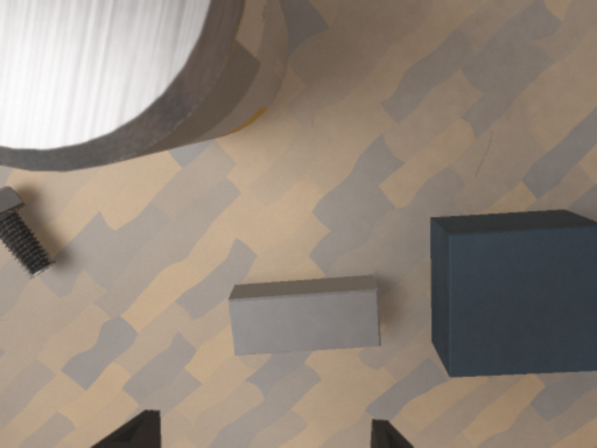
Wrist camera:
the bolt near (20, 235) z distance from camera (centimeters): 19.4
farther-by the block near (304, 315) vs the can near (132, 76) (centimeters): 11.8
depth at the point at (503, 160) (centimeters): 19.4
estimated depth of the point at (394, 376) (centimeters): 21.5
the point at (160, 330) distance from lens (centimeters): 21.4
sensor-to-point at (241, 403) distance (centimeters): 22.0
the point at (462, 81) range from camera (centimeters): 18.8
